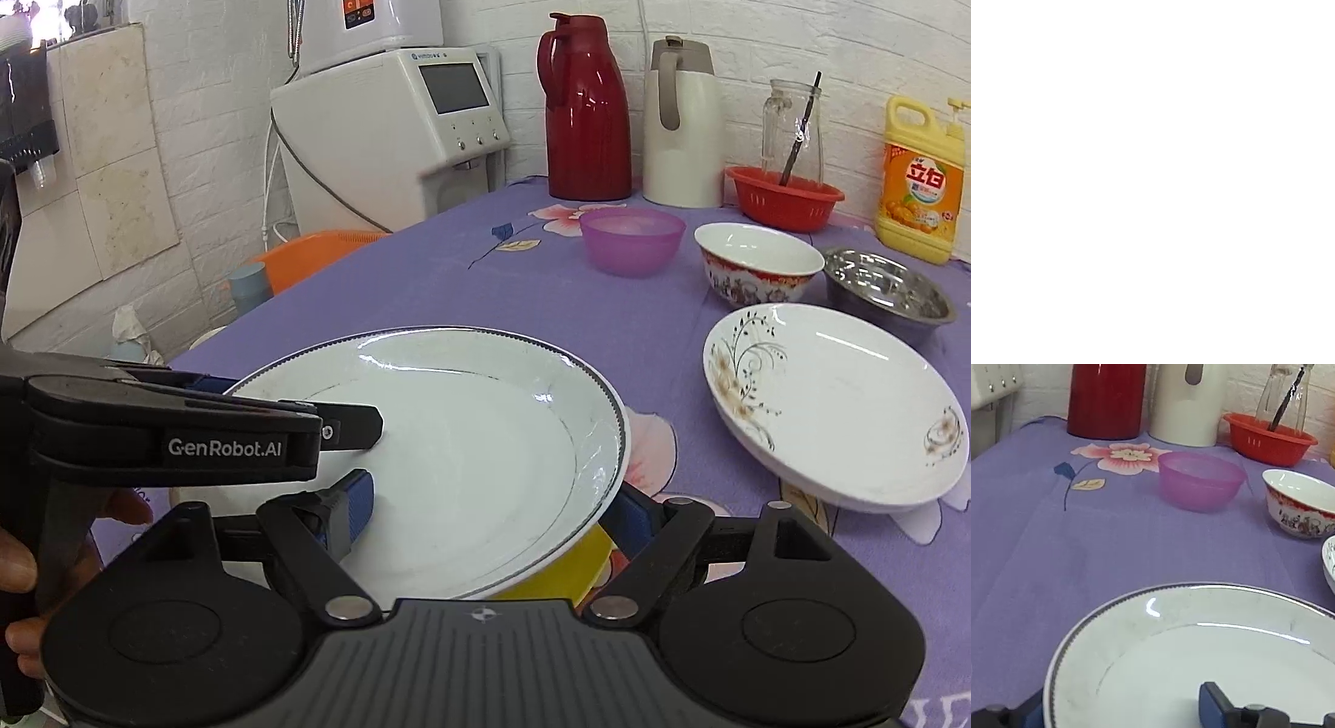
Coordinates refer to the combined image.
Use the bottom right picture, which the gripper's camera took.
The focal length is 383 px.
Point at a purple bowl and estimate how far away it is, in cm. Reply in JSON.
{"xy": [1201, 480], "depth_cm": 37.2}
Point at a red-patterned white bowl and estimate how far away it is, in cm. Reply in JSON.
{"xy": [1306, 506], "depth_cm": 34.5}
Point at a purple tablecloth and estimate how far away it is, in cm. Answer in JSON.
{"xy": [979, 575], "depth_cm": 26.3}
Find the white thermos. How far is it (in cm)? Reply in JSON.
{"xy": [1191, 380], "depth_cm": 54.3}
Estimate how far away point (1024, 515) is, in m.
0.345
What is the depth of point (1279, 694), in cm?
16.7
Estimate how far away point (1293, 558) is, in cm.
35.3
